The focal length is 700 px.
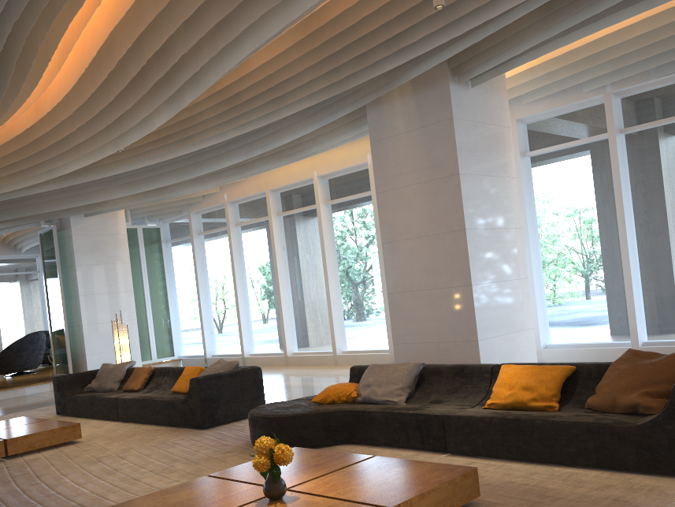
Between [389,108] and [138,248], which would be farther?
[138,248]

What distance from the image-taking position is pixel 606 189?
939 centimetres

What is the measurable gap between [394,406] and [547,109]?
5587 millimetres

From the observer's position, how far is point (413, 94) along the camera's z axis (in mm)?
8249

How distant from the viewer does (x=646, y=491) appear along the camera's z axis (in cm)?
389

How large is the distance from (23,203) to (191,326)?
186 inches

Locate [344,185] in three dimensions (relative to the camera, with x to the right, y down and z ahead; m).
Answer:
(0.13, -1.22, 12.75)

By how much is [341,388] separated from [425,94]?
365cm

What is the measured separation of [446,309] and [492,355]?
73cm

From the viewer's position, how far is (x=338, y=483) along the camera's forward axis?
158 inches

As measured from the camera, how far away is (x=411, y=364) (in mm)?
6183

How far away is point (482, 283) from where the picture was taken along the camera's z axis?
793cm

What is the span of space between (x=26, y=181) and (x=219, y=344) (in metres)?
6.10

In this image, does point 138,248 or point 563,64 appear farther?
point 138,248

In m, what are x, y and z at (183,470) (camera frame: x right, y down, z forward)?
(-1.28, 1.80, 5.72)

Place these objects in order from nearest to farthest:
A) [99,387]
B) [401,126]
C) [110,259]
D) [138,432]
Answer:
[138,432] < [401,126] < [99,387] < [110,259]

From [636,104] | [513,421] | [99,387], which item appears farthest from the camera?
[99,387]

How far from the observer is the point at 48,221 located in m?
15.2

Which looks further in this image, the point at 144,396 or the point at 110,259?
the point at 110,259

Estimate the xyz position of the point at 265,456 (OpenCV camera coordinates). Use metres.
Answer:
(-0.40, 1.11, 3.77)

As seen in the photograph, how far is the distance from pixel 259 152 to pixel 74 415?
4.59m

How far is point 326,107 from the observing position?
895 centimetres

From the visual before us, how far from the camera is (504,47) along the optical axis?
7.19m
